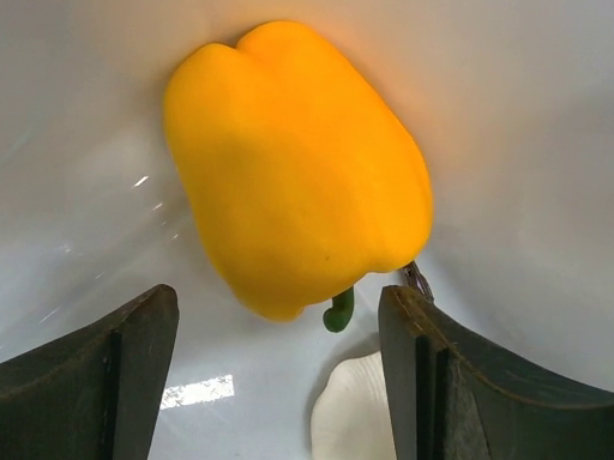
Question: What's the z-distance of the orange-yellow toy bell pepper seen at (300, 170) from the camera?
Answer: 14.4 cm

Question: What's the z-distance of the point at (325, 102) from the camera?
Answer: 14.9 cm

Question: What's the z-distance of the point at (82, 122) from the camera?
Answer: 17.1 cm

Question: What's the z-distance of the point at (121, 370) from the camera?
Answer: 10.0 cm

